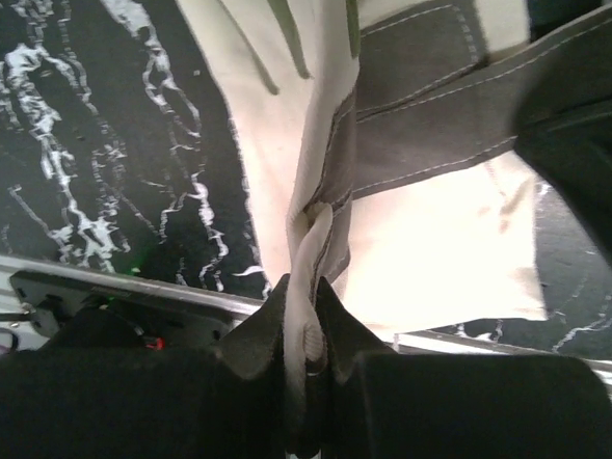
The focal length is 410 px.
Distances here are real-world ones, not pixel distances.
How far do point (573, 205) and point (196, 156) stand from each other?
0.184 meters

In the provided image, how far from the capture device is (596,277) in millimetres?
203

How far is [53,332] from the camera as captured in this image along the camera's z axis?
34.9cm

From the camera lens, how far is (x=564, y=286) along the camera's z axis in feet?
0.691

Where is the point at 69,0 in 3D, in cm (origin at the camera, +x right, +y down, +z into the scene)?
(-12.0, -11.6, 20.5)

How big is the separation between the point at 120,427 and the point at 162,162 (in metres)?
0.229

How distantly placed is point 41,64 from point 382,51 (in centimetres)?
19.3

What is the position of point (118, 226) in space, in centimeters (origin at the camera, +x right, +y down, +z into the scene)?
(-12.9, -0.2, 28.0)

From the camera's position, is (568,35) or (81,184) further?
(81,184)

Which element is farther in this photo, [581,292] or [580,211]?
[581,292]

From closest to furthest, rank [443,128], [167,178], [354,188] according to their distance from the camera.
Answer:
[443,128] < [354,188] < [167,178]

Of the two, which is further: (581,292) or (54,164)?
(54,164)

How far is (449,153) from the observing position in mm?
181

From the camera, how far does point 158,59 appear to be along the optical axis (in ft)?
0.684

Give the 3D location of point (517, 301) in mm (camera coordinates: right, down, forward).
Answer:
(117, 40, 223)

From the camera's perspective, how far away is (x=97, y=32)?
21.0 cm

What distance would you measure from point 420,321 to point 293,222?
0.146 meters

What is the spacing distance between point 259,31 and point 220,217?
11.0cm

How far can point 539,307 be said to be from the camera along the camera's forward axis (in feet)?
0.726

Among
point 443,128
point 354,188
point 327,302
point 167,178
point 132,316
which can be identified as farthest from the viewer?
point 132,316

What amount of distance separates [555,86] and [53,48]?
249 mm

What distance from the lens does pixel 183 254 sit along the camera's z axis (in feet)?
0.907

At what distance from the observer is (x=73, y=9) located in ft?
0.680
